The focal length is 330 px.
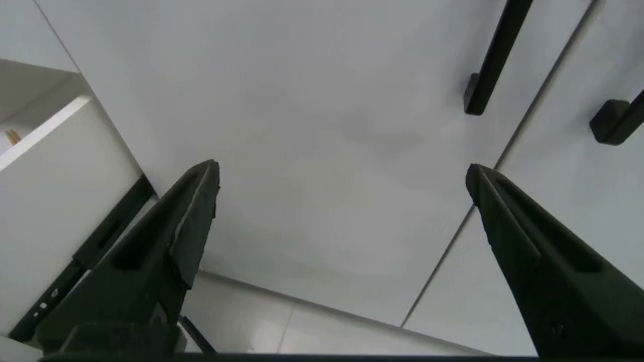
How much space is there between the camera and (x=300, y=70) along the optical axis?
0.265 metres

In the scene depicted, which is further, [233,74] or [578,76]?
[233,74]

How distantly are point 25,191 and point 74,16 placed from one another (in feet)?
0.613

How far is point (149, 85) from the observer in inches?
12.62

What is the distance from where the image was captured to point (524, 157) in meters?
0.265

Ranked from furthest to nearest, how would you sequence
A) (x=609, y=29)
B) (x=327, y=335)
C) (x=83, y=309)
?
(x=327, y=335)
(x=609, y=29)
(x=83, y=309)

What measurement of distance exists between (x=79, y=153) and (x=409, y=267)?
0.432 m

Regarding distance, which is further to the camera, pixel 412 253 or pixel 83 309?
pixel 412 253

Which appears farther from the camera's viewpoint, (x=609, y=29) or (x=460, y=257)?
(x=460, y=257)

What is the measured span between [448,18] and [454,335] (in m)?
0.546

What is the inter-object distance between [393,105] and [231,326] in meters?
0.607

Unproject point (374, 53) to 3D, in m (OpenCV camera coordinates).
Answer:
(0.040, -0.091, 0.238)

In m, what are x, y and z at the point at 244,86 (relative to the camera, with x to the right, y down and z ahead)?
(-0.067, -0.083, 0.292)

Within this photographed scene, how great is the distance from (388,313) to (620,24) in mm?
512

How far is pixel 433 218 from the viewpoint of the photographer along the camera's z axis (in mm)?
358

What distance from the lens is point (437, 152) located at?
0.290m

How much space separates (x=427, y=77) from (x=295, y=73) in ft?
0.337

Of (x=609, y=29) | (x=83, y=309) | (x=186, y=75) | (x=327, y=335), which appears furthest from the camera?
(x=327, y=335)

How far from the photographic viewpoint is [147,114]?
0.355 meters

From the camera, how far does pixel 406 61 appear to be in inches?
9.31

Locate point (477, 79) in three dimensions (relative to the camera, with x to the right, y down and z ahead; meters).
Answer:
(0.106, -0.067, 0.220)

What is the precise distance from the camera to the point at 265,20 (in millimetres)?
239

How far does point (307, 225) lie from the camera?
1.448 ft
